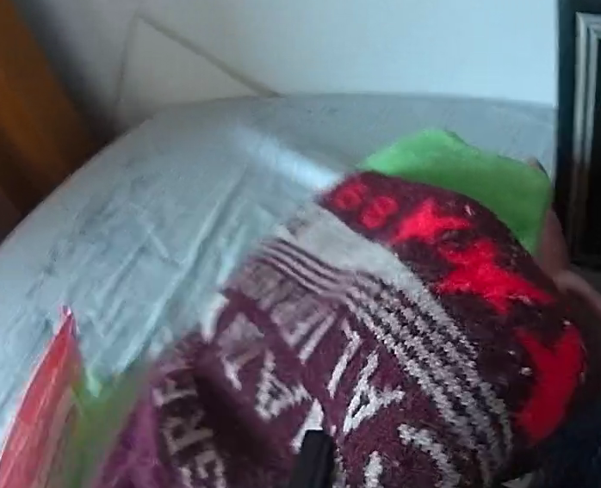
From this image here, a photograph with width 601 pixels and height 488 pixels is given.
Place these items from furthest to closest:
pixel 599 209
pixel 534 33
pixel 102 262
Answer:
pixel 102 262 > pixel 534 33 > pixel 599 209

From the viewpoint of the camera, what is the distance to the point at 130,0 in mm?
500

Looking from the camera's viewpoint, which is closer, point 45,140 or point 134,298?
point 134,298

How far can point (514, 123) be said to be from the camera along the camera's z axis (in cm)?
39.1

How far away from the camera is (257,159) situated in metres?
0.458

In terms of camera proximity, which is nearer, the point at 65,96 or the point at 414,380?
the point at 414,380

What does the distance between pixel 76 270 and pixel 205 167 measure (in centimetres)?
14.8

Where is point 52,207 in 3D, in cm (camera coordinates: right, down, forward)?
(-27.5, -4.5, 54.1)

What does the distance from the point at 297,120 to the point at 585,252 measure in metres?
0.293

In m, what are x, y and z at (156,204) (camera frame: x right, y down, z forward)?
(-0.130, -0.037, 0.467)

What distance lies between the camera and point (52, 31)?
57.5cm

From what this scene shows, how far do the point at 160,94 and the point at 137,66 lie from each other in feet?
0.147

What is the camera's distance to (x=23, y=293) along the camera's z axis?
1.508 feet

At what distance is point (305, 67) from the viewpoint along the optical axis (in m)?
0.488

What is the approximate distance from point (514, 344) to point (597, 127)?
0.157 m

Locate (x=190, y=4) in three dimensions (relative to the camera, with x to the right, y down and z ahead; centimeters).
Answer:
(-11.4, -23.4, 47.9)

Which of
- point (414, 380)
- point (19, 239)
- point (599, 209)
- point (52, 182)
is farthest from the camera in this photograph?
point (52, 182)

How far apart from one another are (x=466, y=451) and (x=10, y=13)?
620mm

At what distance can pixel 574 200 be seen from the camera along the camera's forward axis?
0.245 meters

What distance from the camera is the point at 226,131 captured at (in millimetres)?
510

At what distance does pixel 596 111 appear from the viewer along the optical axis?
0.666 feet

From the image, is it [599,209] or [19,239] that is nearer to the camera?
[599,209]

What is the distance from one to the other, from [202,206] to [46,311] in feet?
0.548
